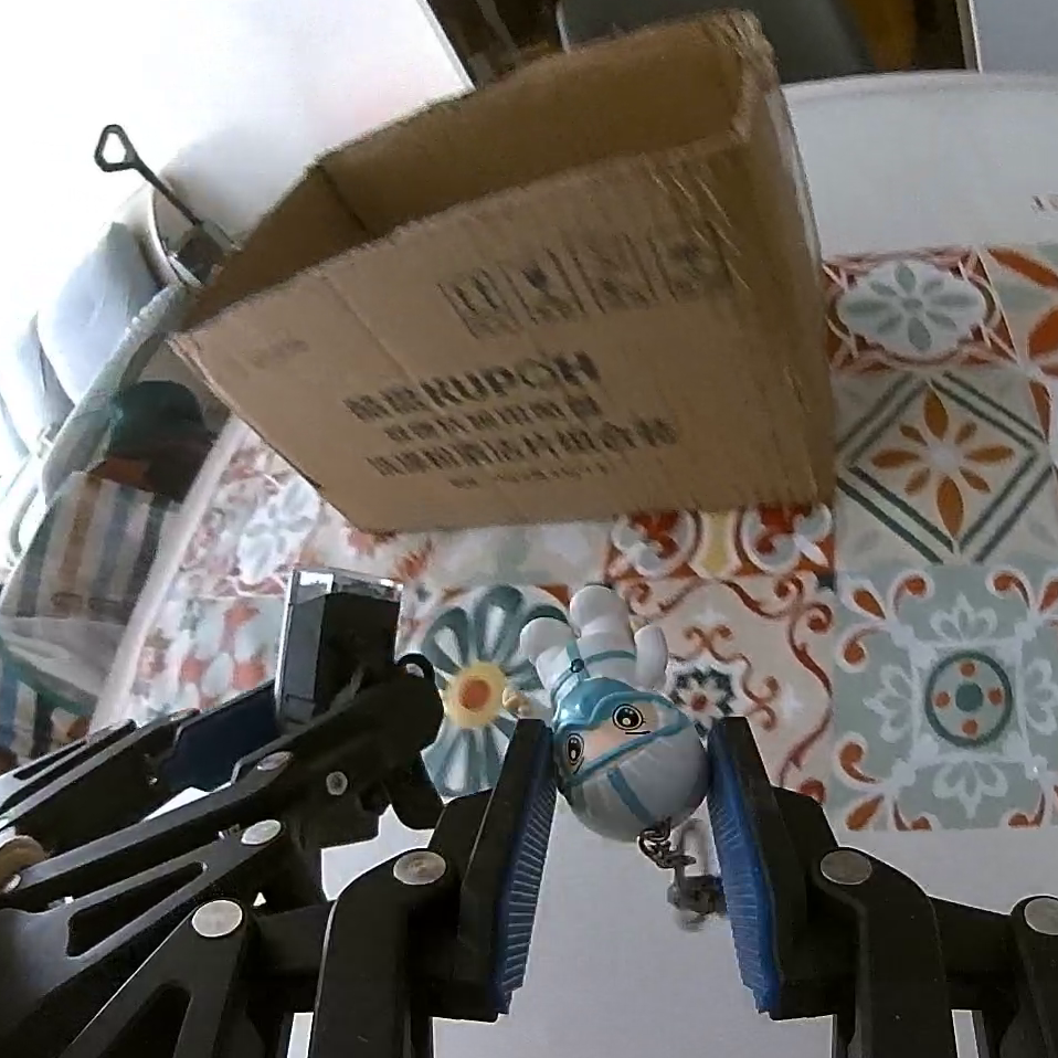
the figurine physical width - 2 cm
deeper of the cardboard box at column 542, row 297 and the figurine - the cardboard box
